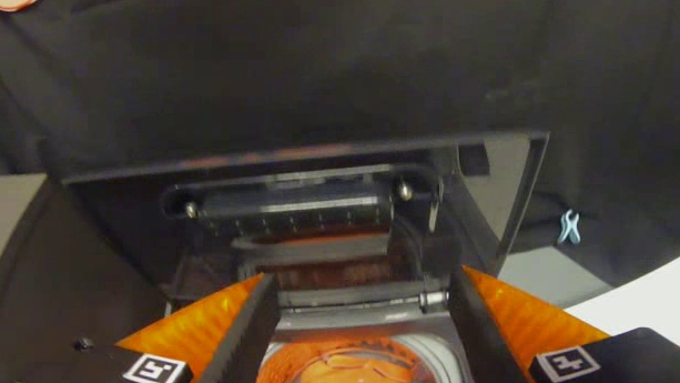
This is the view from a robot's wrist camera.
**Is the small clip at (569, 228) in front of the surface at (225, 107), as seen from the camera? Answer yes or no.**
No.

